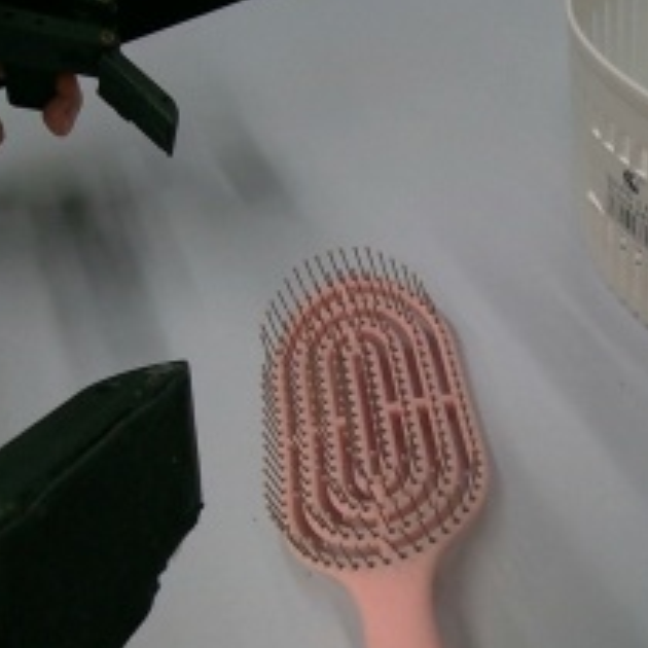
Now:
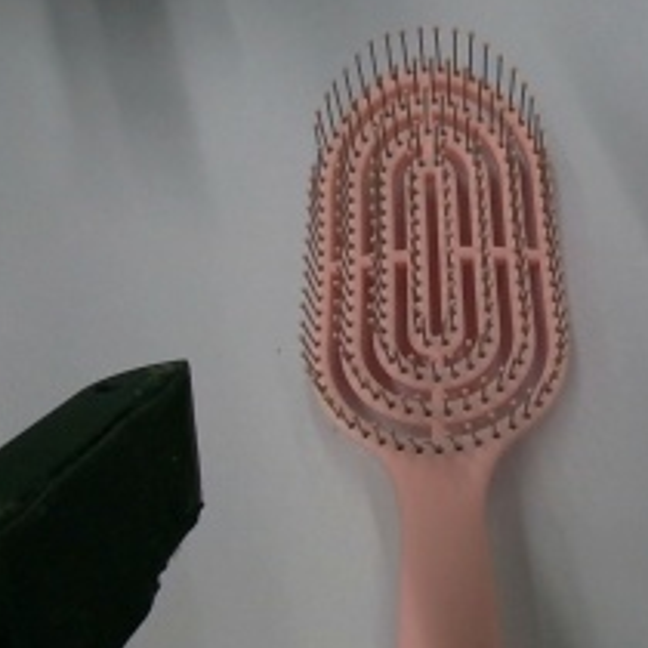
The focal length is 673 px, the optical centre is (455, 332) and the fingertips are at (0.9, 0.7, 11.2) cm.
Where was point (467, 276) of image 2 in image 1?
[396, 425]
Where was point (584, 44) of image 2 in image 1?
[464, 240]
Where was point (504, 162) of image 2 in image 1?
[413, 334]
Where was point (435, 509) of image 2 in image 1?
[389, 610]
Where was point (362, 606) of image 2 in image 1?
out of view
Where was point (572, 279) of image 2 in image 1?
[483, 413]
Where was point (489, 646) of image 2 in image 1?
out of view
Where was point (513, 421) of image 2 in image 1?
[446, 527]
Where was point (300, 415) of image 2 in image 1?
[278, 568]
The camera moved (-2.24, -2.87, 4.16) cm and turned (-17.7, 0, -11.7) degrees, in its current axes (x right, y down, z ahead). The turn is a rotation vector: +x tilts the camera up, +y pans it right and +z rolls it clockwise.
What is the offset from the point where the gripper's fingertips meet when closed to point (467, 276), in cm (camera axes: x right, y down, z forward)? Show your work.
Match in image 1: (396, 425)
Lens distortion: small
Without the rotation = (396, 425) rotated by (17.7, 0, 11.7) degrees = (399, 203)
Shift in y = 203 - 276 = -73 px
Pixels from centre = 203 - 332 = -129 px
Depth = (focal length * move down - pixels from centre * move ahead) / shift = (673 * (-2.87) - (-129) * 4.16) / (-73) = (-1931.51 - (-536.64)) / (-73) = -1394.87 / (-73) = 19.1 cm
Right of the camera = (x - centre x) * depth / focal length = (467 - 455) * 19.1 / 673 = 0.3 cm
Down from the camera = (y - centre y) * depth / focal length = (276 - 332) * 19.1 / 673 = -1.6 cm
Offset = (right, down, depth) - fingertips = (0.3, -1.6, 19.1) - (0.9, 0.7, 11.2) = (-0.6, -2.3, 7.9) cm
Between the fingers? no
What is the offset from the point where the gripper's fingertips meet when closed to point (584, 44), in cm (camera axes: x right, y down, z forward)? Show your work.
Match in image 1: (464, 240)
Lens distortion: small
Without the rotation = (464, 240) rotated by (17.7, 0, 11.7) degrees = (508, 17)
Shift in x = 508 - 584 = -76 px
Pixels from centre = 508 - 455 = 53 px
Depth = (focal length * move right - pixels from centre * move ahead) / shift = (673 * (-2.24) - 53 * 4.16) / (-76) = (-1507.52 - 220.48) / (-76) = -1728 / (-76) = 22.7 cm
Right of the camera = (x - centre x) * depth / focal length = (584 - 455) * 22.7 / 673 = 4.4 cm
Down from the camera = (y - centre y) * depth / focal length = (44 - 332) * 22.7 / 673 = -9.7 cm
Offset = (right, down, depth) - fingertips = (4.4, -9.7, 22.7) - (0.9, 0.7, 11.2) = (3.5, -10.4, 11.5) cm
Between the fingers? no
